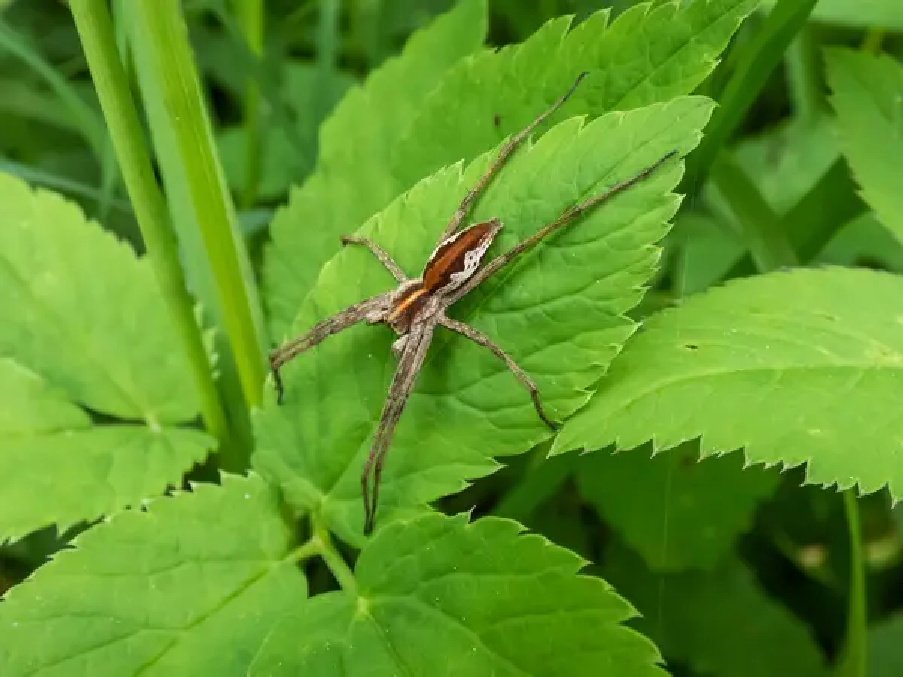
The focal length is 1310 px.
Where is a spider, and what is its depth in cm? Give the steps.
Position in the image: (437, 298)
Edge pixels: (364, 533), (581, 77)
Size in pixels = sqrt((581 - 364)**2 + (533 - 77)**2) = 505 px
Physical size ~ 4.5 cm
Distance = focal length * physical size / size in pixels = 1310 * 4.5 / 505 = 11.7 cm
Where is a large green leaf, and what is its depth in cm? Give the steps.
Position in the image: (507, 309)
Edge pixels: (291, 498), (706, 101)
Size in pixels = sqrt((706 - 291)**2 + (498 - 101)**2) = 574 px
Physical size ~ 4.9 cm
Distance = focal length * physical size / size in pixels = 1310 * 4.9 / 574 = 11.2 cm
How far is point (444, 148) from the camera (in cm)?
12.4
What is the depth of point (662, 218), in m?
0.105
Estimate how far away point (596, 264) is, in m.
0.108
